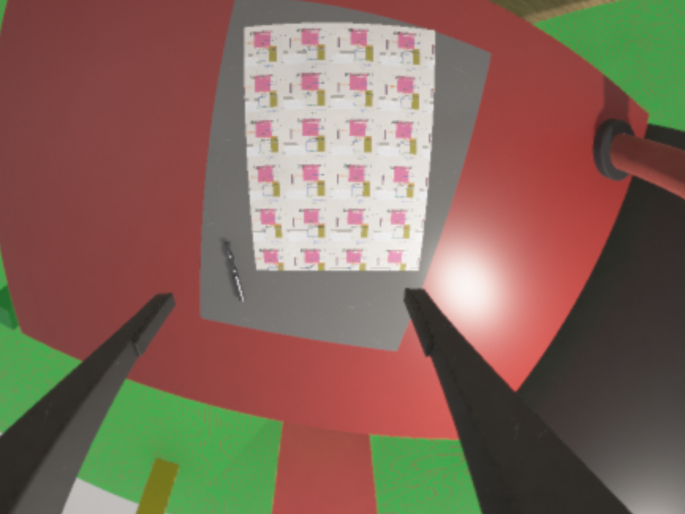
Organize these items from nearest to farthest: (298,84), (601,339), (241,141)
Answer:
(298,84)
(241,141)
(601,339)

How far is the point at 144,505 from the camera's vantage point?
169.5cm

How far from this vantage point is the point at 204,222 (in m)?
0.383

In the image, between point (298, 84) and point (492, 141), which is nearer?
point (298, 84)

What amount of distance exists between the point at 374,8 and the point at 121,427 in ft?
9.667

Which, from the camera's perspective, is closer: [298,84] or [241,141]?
[298,84]

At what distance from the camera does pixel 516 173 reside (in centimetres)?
37.0

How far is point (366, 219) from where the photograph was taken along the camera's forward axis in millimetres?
390

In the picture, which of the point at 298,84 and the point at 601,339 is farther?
the point at 601,339

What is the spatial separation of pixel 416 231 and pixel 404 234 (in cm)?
1.6

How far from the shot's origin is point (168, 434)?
6.396ft

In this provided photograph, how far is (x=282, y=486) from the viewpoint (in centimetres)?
126.3

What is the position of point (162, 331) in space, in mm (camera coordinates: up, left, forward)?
(-116, 283, 454)

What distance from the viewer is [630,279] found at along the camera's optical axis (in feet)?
1.321

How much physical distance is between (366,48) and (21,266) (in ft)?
2.172

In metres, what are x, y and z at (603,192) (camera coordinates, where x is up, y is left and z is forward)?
(0.099, -0.393, 0.380)

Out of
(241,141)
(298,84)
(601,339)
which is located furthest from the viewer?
(601,339)

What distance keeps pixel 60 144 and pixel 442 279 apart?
0.569m

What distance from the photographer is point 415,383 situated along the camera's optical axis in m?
0.514

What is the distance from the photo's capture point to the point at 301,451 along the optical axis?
1477mm

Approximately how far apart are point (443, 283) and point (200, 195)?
1.102 feet

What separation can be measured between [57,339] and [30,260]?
6.93 inches

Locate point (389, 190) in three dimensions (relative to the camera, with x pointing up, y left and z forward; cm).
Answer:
(7.7, -5.6, 37.6)
